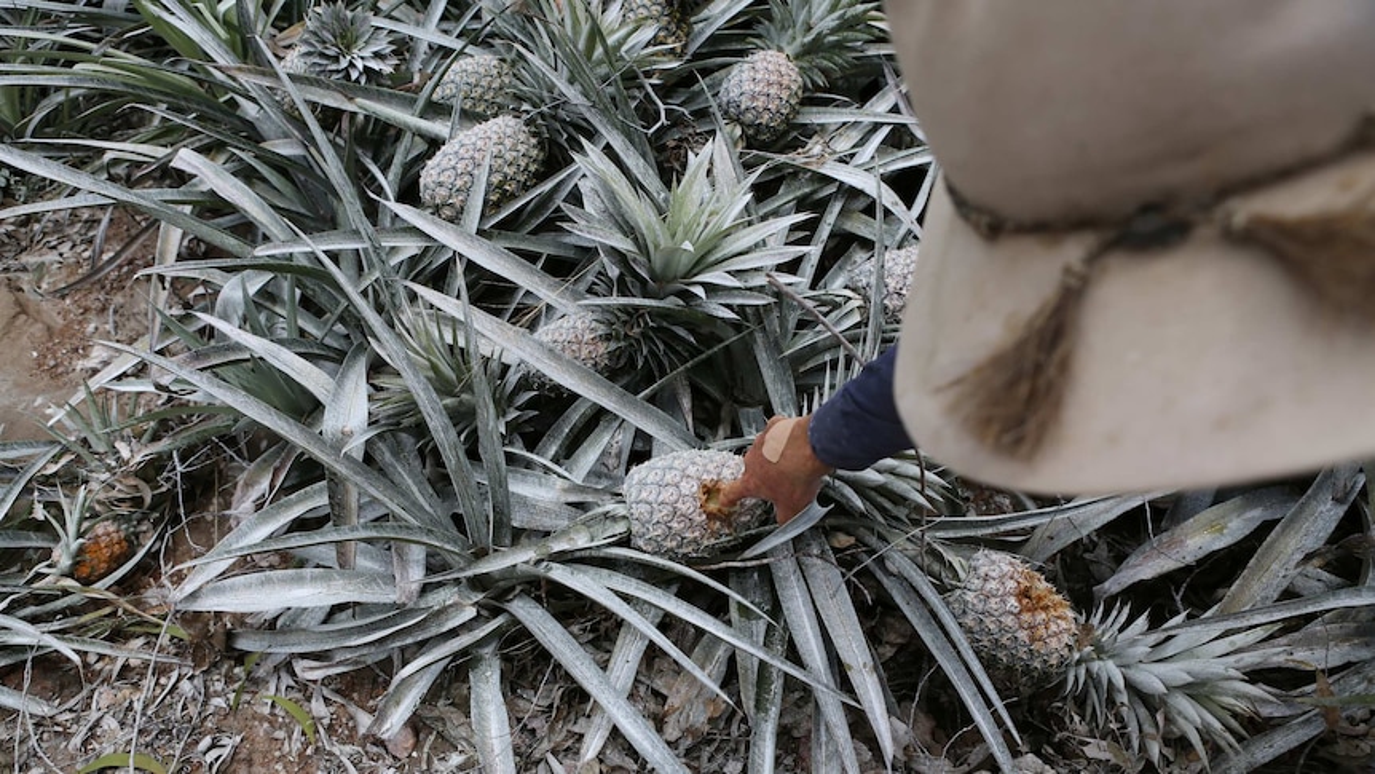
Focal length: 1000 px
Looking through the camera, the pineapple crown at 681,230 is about 1077 millimetres away.
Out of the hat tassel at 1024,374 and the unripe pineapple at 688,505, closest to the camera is the hat tassel.
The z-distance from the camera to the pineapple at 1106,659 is 1006 millimetres.
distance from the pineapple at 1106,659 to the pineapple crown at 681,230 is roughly 617 millimetres
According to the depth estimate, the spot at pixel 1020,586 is 996 millimetres from the camera.
